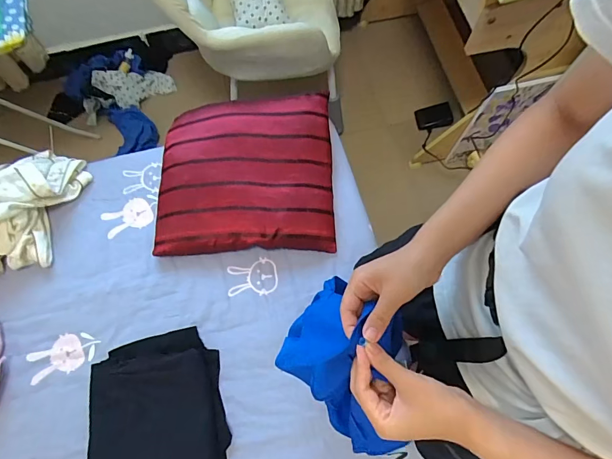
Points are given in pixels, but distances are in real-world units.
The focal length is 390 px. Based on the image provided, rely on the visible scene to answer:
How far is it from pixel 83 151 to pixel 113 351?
0.947 metres

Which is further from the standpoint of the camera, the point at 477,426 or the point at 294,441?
the point at 294,441

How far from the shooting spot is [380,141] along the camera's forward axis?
1686 mm

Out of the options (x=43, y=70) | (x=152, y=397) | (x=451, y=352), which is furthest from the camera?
(x=43, y=70)

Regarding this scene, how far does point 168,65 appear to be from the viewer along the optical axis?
161.8 cm

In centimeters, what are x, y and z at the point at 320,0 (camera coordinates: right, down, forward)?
(4.3, -73.2, 125.8)

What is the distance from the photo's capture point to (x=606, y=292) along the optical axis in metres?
0.237

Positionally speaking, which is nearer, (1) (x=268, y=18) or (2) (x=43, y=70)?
(1) (x=268, y=18)

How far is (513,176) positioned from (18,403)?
1007 millimetres

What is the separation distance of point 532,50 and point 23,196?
1375mm

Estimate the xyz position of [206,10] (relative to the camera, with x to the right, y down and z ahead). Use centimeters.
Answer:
(-27.4, -59.5, 104.9)

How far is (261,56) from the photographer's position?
108.5 cm

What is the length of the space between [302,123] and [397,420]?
2.510 feet

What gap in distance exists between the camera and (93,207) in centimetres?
94.9

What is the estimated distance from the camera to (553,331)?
307mm

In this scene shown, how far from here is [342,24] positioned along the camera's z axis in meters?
1.681

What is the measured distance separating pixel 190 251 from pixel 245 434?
41.8cm

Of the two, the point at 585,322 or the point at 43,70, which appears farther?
the point at 43,70

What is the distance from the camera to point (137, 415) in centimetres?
72.9

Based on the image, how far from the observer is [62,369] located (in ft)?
2.670

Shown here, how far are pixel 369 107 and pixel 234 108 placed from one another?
0.873m

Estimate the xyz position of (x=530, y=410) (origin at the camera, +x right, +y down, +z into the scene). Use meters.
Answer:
(0.210, 0.170, 0.373)

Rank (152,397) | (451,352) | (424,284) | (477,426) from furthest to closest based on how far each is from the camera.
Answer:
(152,397)
(451,352)
(424,284)
(477,426)
